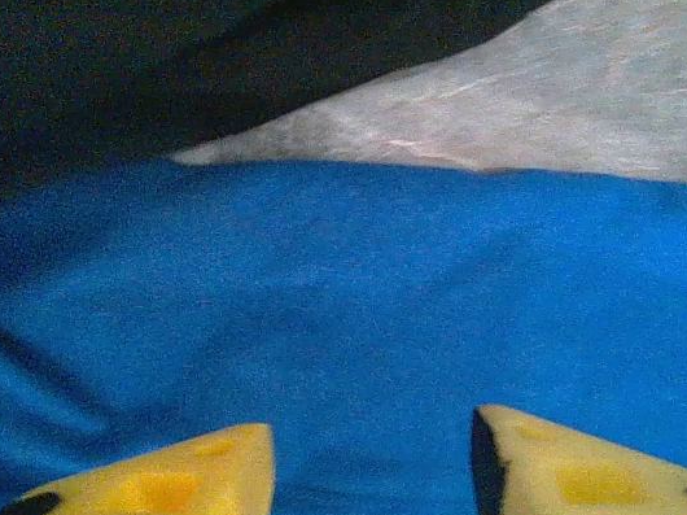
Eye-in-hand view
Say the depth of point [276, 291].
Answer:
In this image, the depth of point [276, 291] is roughly 13.3 centimeters.
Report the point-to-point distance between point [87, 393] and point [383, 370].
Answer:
From point [87, 393] to point [383, 370] it is 7.7 centimeters.
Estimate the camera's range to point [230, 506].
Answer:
Point [230, 506] sits 7.0 centimeters from the camera.
